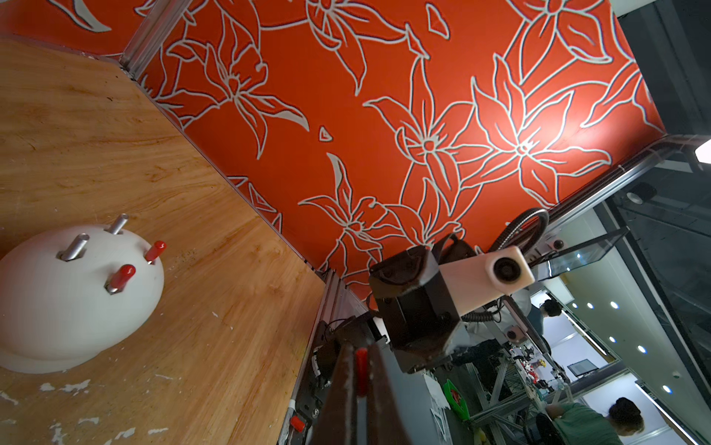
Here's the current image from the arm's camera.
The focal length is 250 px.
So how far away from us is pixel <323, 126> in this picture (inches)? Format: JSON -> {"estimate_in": 26.9}
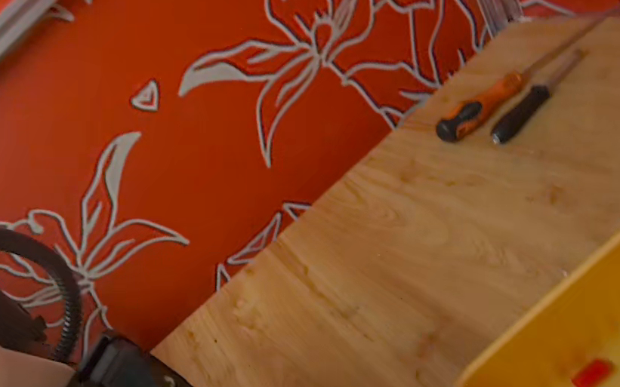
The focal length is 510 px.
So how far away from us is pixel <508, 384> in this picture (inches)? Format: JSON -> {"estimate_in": 14.5}
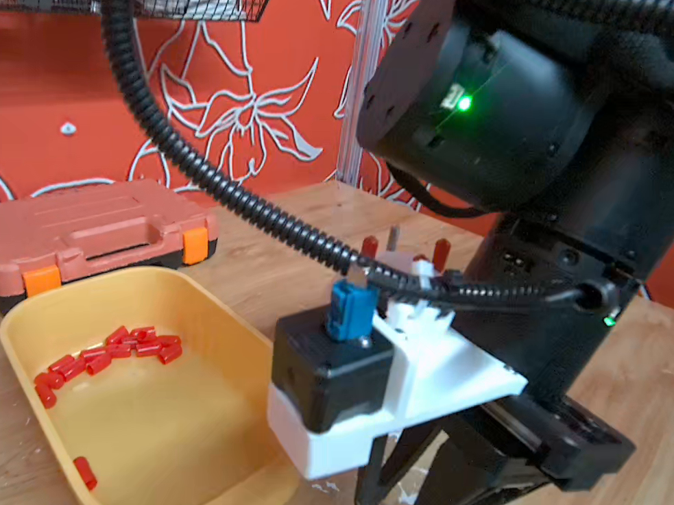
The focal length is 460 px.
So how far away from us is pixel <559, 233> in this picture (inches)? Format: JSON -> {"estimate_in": 8.2}
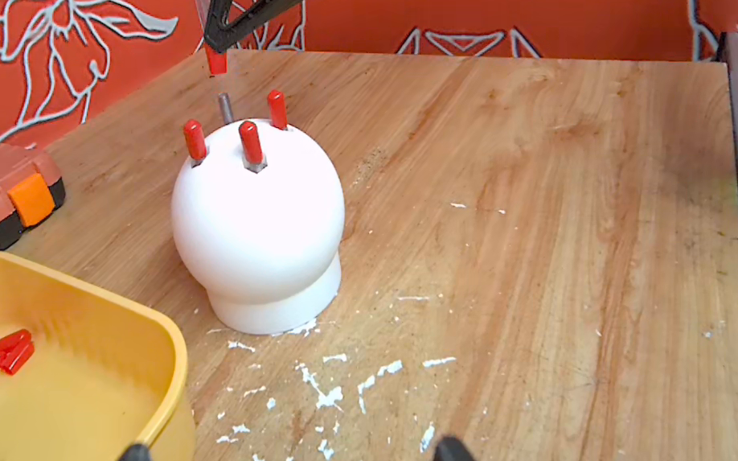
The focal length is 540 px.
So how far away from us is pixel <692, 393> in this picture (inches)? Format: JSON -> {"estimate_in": 12.6}
